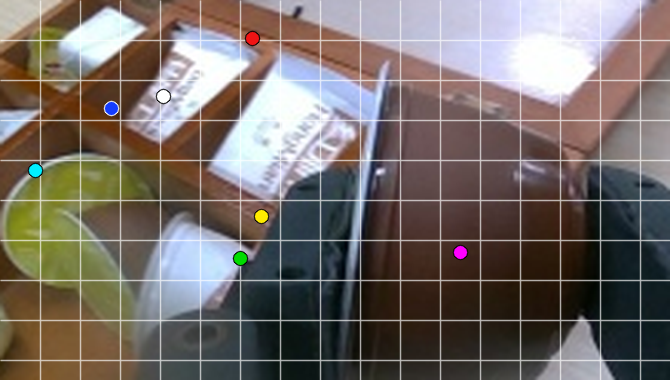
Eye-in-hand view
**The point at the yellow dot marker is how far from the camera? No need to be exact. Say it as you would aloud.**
Two hundred fourteen millimetres

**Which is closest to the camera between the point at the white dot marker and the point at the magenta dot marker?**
The point at the magenta dot marker

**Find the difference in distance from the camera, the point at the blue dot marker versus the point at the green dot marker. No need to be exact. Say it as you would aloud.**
Seventy millimetres

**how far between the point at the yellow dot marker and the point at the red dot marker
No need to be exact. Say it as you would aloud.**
Ninety-five millimetres

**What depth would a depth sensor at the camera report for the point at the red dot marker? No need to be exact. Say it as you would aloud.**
Two hundred seventy-seven millimetres

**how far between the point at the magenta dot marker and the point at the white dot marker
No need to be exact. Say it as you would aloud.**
Two hundred thirty millimetres

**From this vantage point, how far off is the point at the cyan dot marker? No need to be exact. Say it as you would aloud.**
Two hundred seventy-eight millimetres

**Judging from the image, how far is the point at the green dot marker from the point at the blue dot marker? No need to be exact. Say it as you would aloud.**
One hundred nine millimetres

